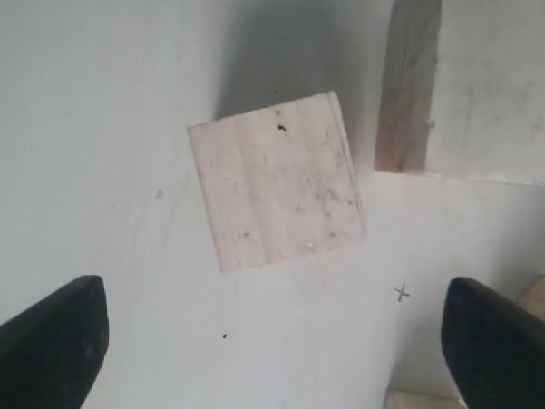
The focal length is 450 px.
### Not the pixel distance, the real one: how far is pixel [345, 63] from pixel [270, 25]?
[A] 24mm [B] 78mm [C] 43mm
[C] 43mm

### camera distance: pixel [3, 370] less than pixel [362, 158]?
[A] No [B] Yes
[B] Yes

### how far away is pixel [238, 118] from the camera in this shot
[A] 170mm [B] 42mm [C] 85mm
[A] 170mm

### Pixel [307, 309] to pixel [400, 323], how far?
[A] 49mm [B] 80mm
[A] 49mm

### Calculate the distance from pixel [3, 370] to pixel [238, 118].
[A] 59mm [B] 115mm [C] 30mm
[B] 115mm

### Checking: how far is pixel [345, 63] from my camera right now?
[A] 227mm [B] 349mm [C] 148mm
[A] 227mm

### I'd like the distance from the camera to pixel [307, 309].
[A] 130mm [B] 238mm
[B] 238mm

